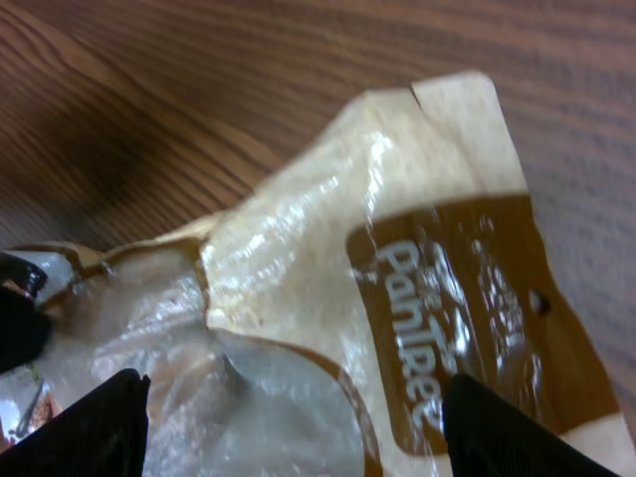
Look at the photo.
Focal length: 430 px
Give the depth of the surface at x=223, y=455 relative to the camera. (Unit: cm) 14.1 cm
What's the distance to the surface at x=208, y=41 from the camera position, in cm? 18.6 cm
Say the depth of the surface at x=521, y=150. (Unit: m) 0.142 m
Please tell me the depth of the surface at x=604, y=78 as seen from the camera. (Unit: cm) 13.7 cm
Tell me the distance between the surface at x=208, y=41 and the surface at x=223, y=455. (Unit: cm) 16.5 cm
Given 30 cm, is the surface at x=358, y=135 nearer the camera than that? yep
